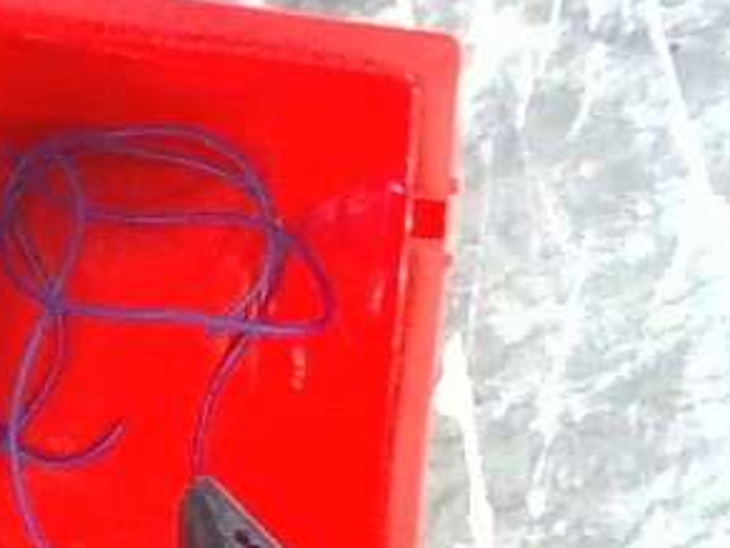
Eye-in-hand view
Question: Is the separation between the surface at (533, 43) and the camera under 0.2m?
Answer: No

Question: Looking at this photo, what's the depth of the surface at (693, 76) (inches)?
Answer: 12.9in

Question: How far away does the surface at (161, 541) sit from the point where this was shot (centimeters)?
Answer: 26.7cm

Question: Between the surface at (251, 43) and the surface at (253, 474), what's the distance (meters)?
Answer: 0.118m

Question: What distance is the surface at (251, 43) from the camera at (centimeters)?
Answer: 20.0cm

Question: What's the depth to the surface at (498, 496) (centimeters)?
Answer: 30.5cm

